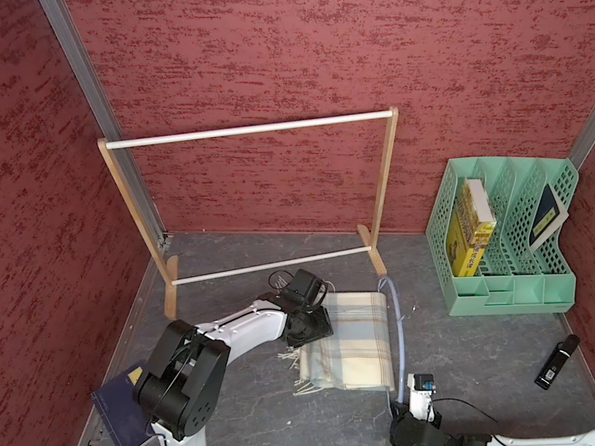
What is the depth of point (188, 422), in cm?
48.4
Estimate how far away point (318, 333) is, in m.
0.858
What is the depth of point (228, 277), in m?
1.120
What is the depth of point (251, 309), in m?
0.644
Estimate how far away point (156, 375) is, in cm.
50.5
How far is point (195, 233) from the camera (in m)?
1.238
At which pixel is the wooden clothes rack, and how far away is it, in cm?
(173, 283), 108.2 cm
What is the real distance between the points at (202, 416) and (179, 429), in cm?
3.3
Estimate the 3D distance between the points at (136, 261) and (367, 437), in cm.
81.0
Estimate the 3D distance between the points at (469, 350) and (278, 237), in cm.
65.0
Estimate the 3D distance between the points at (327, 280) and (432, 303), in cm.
29.9
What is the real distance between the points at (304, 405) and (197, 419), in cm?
42.3
